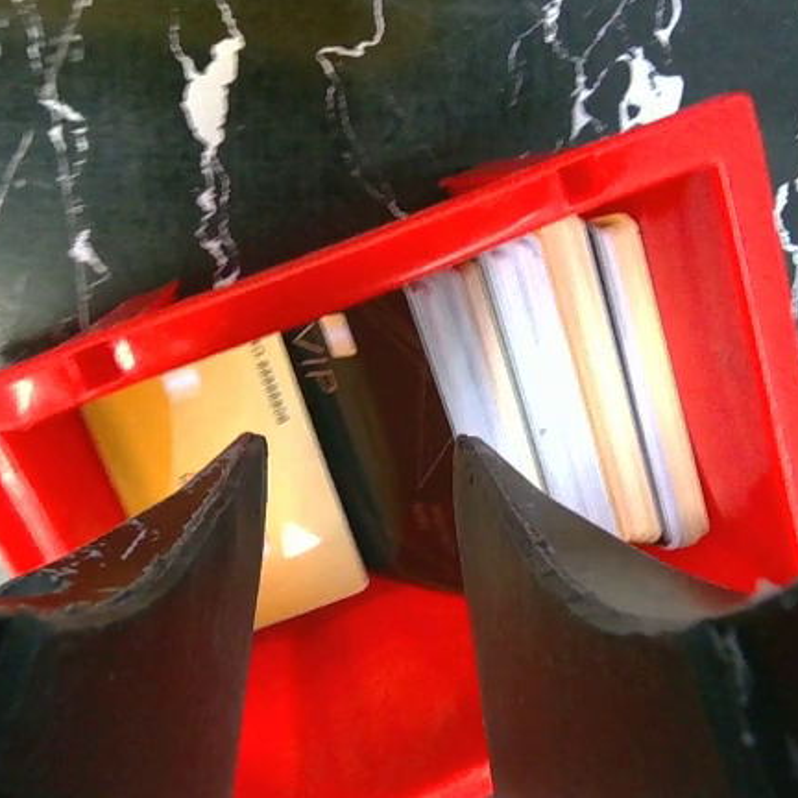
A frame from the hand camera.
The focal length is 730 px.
how much to nudge the hand left or right for the bright red tray at (383,263)
Measure in millimeters. Roughly is fine.
right 4mm

Compute the lateral displacement of the black card at (374,436) from the center of the fingertips. Measure in millimeters. Roughly is fine.
right 3mm

What is the depth gap between the gripper fingertips and the bright red tray at (383,263), along the approach direction only (millimeters)? Roughly is fine.
13mm

